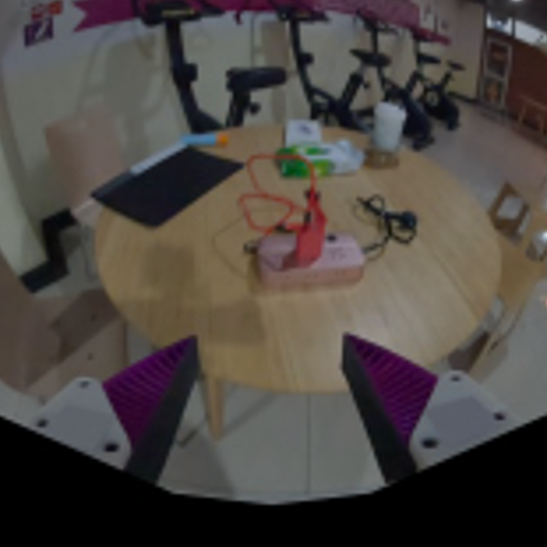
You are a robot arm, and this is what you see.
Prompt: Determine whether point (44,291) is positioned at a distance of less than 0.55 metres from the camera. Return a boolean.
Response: false

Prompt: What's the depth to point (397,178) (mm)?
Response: Roughly 707 millimetres.

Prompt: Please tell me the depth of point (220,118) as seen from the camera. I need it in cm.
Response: Around 220.3 centimetres.

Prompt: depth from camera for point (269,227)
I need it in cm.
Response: I'd say 55.5 centimetres.

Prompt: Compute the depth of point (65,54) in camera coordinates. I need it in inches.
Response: Roughly 44.6 inches.

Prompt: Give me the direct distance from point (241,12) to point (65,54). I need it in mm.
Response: Best guess: 1382 millimetres.

